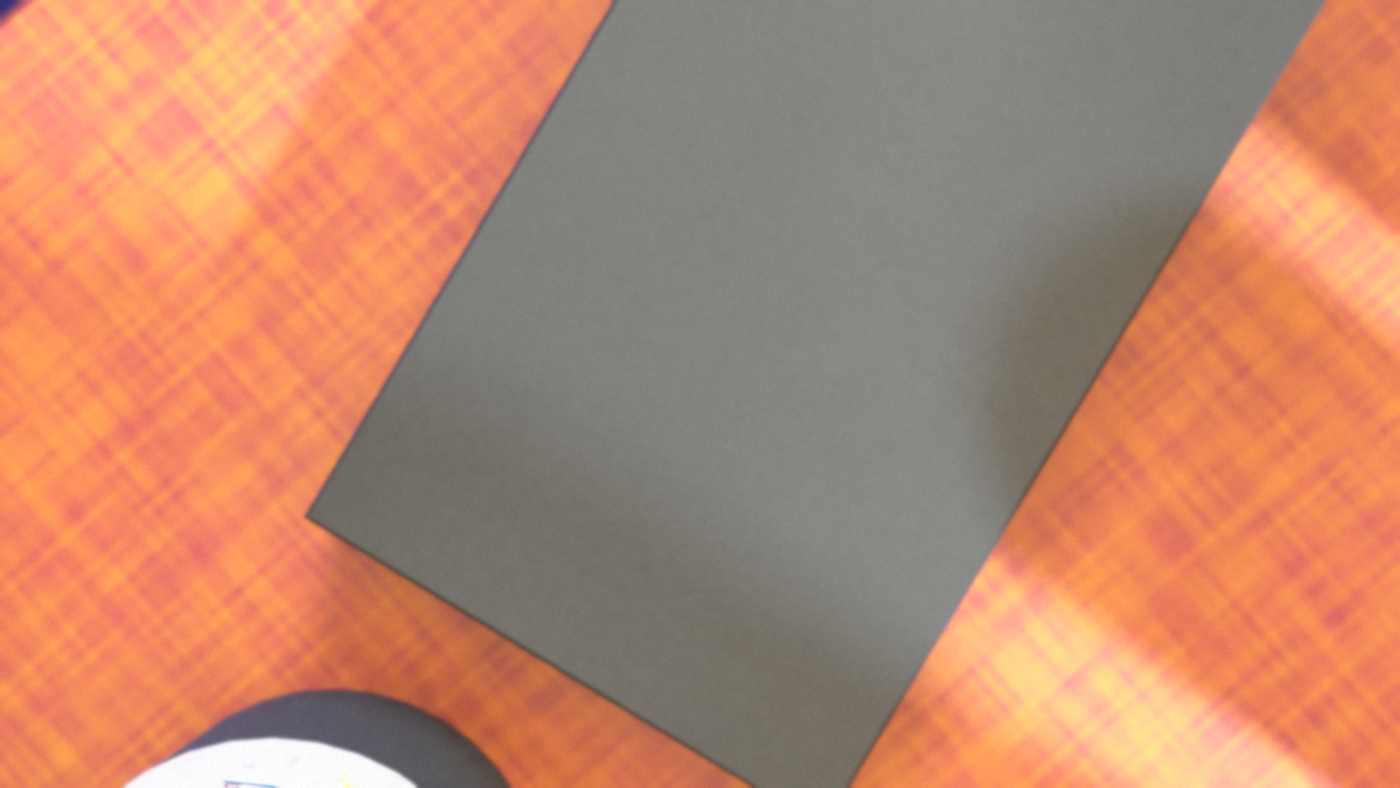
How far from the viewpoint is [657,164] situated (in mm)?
252

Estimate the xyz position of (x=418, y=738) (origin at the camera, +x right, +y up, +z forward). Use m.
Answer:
(-0.047, -0.057, 0.262)

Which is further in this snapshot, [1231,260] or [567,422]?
[1231,260]

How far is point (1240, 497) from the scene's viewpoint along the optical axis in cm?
27.8

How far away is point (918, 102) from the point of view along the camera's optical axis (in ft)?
0.826

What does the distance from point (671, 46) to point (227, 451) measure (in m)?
0.107

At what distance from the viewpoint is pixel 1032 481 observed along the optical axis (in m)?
0.253

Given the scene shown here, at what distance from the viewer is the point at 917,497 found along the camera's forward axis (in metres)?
0.252

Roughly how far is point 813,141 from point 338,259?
0.088 meters

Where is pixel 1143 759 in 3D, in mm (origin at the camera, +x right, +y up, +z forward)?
(79, -65, 279)

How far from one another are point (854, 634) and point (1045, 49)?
99 millimetres

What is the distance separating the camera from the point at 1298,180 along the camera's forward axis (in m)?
0.278

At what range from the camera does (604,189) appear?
0.252 m

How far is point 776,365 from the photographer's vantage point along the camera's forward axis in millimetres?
252

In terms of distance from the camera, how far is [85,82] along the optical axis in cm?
27.8

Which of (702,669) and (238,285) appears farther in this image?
(238,285)

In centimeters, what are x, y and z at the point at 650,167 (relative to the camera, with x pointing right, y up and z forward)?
(-0.8, 3.6, 25.2)

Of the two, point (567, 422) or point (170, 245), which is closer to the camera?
point (567, 422)

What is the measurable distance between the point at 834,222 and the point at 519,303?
5.2 centimetres

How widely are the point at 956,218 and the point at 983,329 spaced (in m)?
0.018

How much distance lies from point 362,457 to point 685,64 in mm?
82
